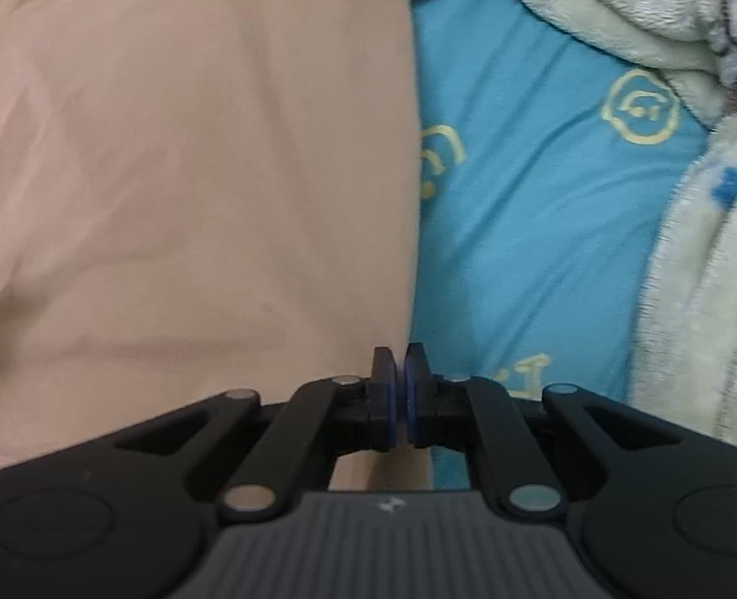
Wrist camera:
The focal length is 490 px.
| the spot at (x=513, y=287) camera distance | 26.6 centimeters |
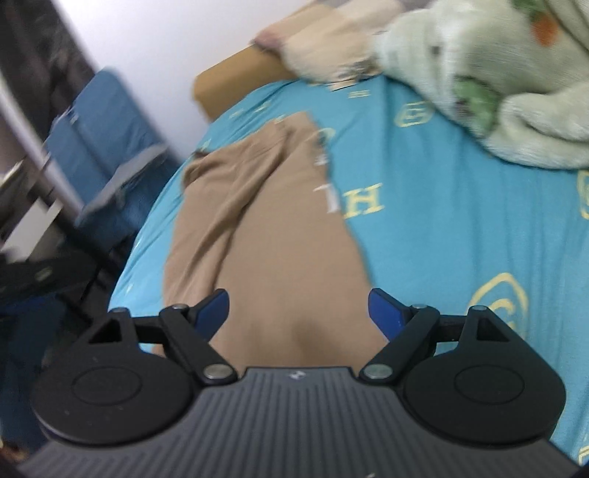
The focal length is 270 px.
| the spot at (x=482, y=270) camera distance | 18.7 centimeters |
